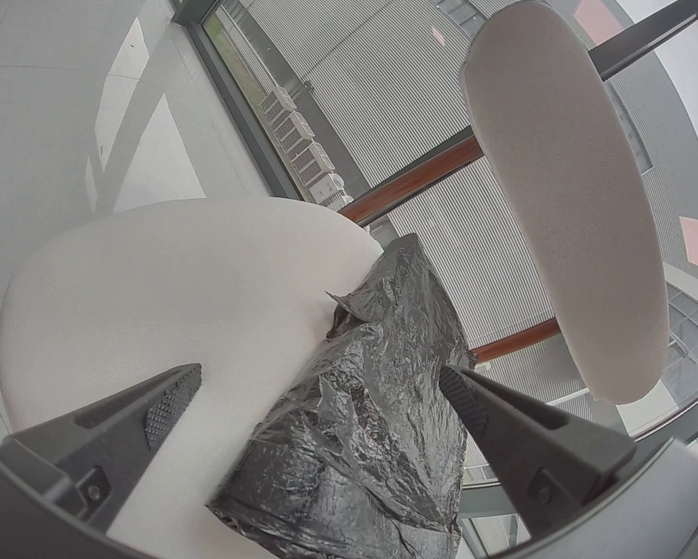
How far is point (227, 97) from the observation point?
72.1 cm

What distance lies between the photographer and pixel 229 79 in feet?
2.404

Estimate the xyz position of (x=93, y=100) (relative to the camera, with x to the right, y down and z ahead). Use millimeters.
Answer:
(-631, -434, 338)

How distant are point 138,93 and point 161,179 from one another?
0.332 meters

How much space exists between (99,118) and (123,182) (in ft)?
0.685

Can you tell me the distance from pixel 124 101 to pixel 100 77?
0.121 m

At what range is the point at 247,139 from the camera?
74.2 cm

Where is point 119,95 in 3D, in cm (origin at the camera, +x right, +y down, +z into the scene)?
(-61.8, -49.4, 40.4)

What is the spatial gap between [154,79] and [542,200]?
103.2 centimetres

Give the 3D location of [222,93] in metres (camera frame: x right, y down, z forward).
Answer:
(-0.465, -0.703, 0.727)

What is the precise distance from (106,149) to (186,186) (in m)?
0.223

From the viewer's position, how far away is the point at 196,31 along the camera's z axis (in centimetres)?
69.6

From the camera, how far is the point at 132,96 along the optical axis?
440mm

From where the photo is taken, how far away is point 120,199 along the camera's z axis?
387 millimetres

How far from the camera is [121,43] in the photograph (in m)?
0.406

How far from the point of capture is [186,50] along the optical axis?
66.2 centimetres

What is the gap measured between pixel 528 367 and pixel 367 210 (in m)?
0.748

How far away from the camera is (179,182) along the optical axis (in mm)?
524
